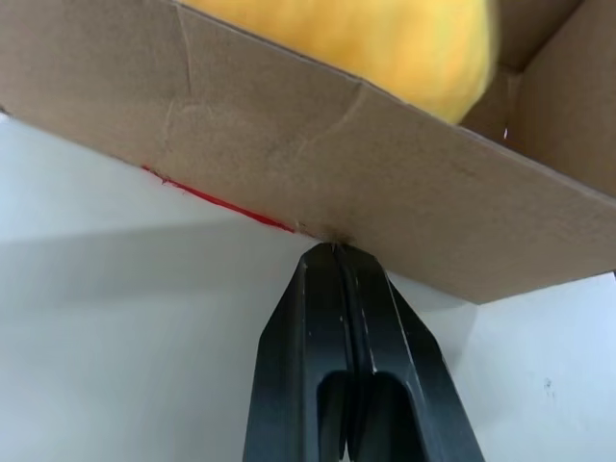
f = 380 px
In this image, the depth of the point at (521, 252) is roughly 0.07 meters.
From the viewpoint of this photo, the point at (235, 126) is 0.07 meters away.
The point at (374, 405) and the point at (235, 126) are 0.05 meters apart.
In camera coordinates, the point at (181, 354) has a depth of 0.09 meters.
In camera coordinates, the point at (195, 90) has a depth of 0.06 meters.
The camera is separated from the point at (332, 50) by 0.07 meters.
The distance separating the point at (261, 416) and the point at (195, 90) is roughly 0.05 meters.
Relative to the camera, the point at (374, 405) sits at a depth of 0.06 meters.
